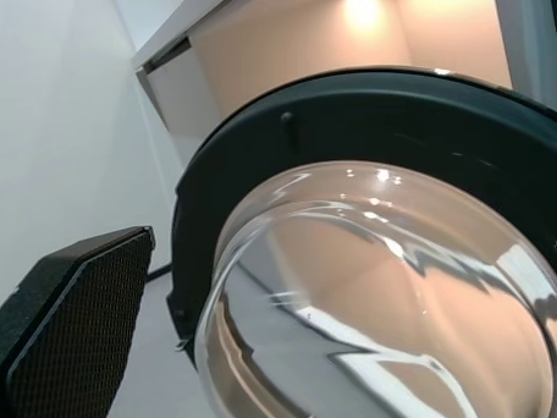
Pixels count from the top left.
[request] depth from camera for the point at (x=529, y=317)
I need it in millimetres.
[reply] 282 millimetres
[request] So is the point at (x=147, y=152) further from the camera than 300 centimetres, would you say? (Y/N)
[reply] N
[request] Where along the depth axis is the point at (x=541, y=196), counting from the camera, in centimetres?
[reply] 26.5 centimetres
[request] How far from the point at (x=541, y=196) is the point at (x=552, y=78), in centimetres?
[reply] 8.4 centimetres
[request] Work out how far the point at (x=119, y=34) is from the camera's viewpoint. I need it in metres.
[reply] 1.455 metres
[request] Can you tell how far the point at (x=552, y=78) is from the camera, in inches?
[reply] 11.5 inches
